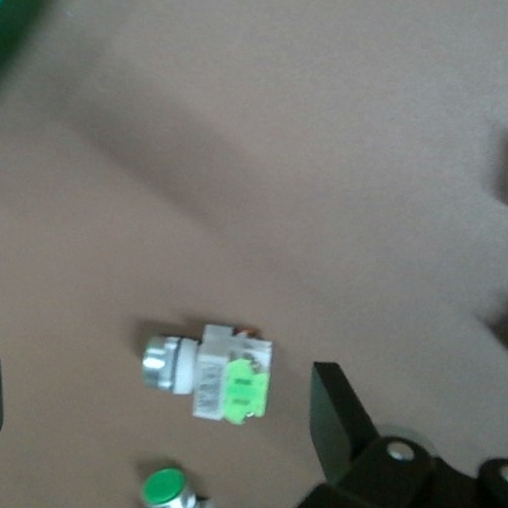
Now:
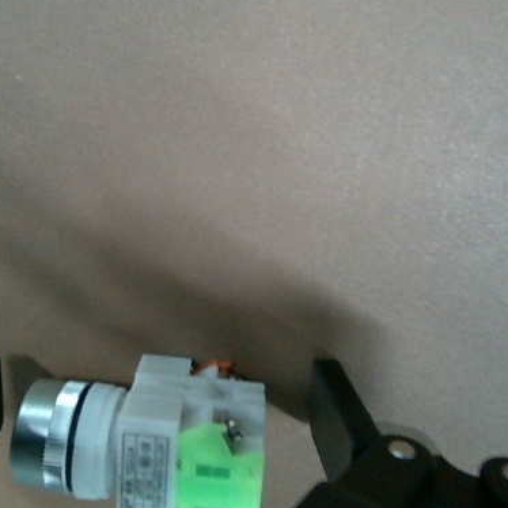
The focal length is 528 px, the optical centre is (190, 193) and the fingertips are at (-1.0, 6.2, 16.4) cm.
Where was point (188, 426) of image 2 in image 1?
[232, 360]
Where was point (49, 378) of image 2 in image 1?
[159, 334]
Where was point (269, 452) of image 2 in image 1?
[272, 376]
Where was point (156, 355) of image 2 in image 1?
[215, 325]
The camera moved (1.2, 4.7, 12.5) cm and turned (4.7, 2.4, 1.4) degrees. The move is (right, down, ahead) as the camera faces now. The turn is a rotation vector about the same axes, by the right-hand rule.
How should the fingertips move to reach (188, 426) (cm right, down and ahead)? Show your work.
In image 1: (232, 360)
Lens distortion: small
With the camera's turn undone = (232, 360) rotated by (-4.7, -2.4, -1.4) degrees = (215, 408)
Shift in x = 215 - 188 = 27 px
Pixels from centre = 215 - 190 = 25 px
Depth = (focal length · move right - pixels from centre · move ahead) / shift = (528 · 1.2 - 25 · 12.5) / 27 = (633.6 - 312.5) / 27 = 321.1 / 27 = 11.9 cm
Right of the camera = (x - centre x) · depth / focal length = (188 - 190) · 11.9 / 528 = 0.0 cm
Down from the camera = (y - centre y) · depth / focal length = (426 - 193) · 11.9 / 528 = 5.3 cm
From the fingertips = (right, down, depth) - fingertips = (0.0, 5.3, 11.9) - (-1.0, 6.2, 16.4) = (1.0, -0.9, -4.5) cm
Between the fingers? maybe
